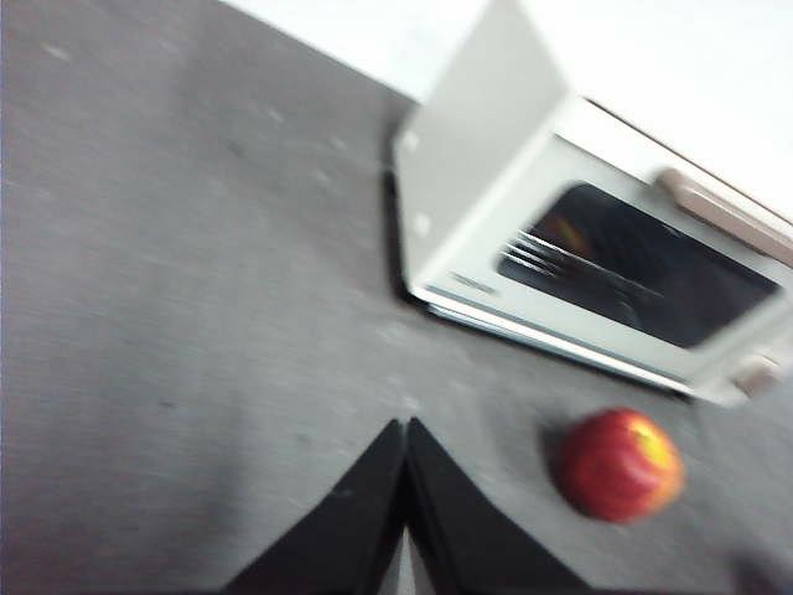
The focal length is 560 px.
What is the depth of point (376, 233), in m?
0.485
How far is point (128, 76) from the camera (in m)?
0.448
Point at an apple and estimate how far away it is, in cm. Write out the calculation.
Position in the image: (621, 471)
Edge pixels: (561, 488), (671, 444)
Apparent size = √((671 - 561)² + (488 - 444)²) = 118 px
Actual size ≈ 8.0 cm
Distance from the camera = focal length × actual size / apparent size = 560 × 8.0 / 118 = 38.0 cm
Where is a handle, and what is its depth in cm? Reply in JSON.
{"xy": [698, 201], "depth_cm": 32.7}
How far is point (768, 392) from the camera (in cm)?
70.7
